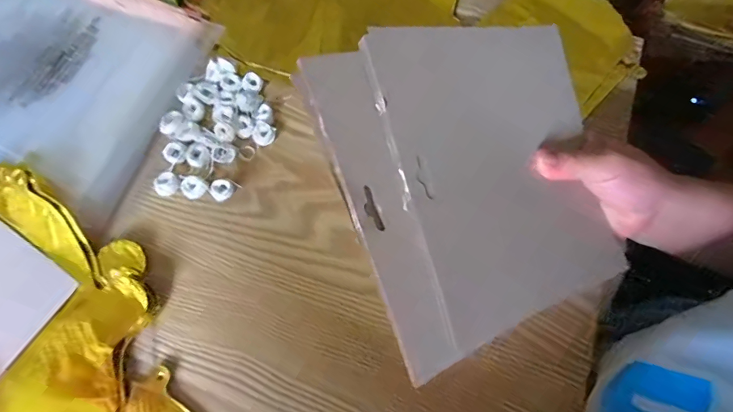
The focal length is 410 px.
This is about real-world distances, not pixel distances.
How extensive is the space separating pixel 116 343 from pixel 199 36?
29.4cm

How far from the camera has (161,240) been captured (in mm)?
360

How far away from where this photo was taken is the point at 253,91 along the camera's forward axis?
39.8cm

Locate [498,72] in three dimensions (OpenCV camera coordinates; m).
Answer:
(0.096, -0.096, 0.296)

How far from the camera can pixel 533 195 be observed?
303 millimetres

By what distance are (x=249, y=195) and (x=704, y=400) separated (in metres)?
0.347

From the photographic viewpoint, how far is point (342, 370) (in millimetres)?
329

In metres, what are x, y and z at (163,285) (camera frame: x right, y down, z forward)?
(-0.172, 0.067, 0.346)

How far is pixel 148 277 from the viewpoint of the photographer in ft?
1.138

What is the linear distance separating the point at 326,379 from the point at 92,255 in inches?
8.80

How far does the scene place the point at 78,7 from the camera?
1.372ft

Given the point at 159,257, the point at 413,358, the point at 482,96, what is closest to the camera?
the point at 413,358

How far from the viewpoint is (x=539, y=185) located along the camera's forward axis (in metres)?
0.303

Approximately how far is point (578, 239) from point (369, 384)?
0.643 ft

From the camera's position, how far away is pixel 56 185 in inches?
14.17

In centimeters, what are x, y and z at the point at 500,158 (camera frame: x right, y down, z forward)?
(9.8, -3.4, 29.8)

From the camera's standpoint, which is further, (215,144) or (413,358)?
(215,144)

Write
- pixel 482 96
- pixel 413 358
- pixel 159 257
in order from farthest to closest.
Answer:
pixel 159 257, pixel 482 96, pixel 413 358

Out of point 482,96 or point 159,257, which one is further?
point 159,257

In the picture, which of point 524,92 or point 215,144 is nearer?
point 524,92

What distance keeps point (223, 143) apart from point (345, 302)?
7.34 inches

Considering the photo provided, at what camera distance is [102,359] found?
0.326 metres

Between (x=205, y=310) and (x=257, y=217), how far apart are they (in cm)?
8.9
